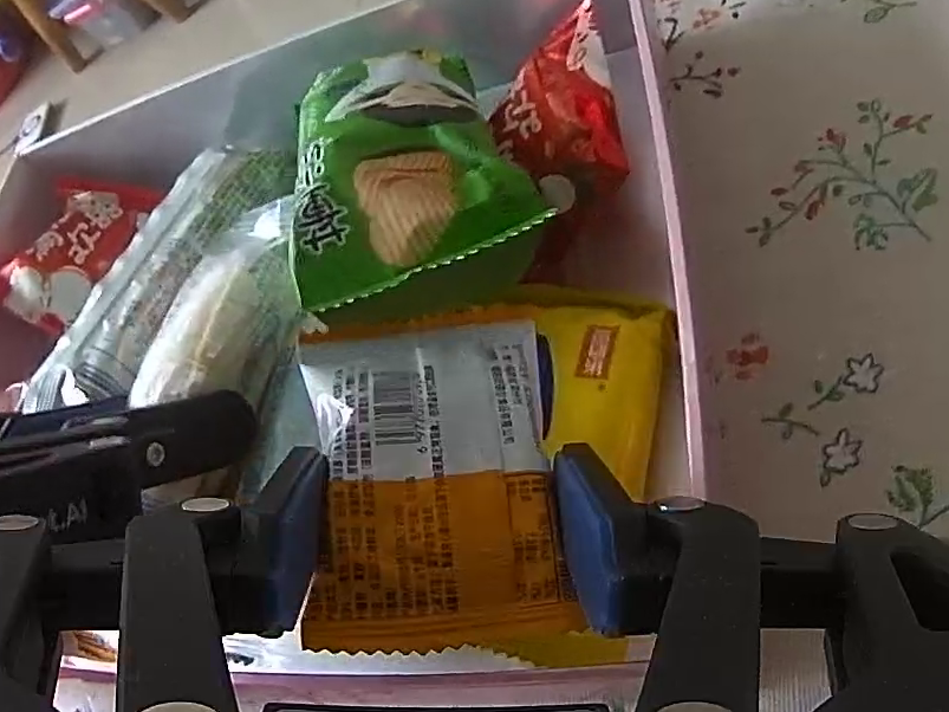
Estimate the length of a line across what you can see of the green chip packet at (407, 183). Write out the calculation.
Actual span ≈ 4.8 cm
Edge pixels: (295, 205), (512, 164)
Span in pixels = √((512 - 295)² + (205 - 164)²) = 221 px
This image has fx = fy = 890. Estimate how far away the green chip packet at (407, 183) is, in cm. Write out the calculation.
Depth = focal length × actual span / span in pixels = 890 × 4.8 / 221 = 19.3 cm
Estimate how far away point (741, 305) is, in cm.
20.4
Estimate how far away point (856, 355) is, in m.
0.181
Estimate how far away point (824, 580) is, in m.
0.080
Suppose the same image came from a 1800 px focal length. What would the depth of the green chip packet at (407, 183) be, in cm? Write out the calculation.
Depth = focal length × actual span / span in pixels = 1800 × 4.8 / 221 = 39.1 cm
